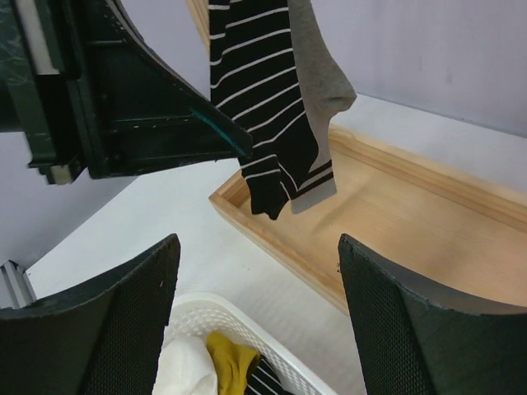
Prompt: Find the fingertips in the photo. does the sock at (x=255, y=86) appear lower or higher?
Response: Higher

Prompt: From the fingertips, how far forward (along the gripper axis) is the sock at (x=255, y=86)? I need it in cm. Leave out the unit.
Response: 9.6

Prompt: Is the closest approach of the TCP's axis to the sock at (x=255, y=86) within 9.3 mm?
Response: No

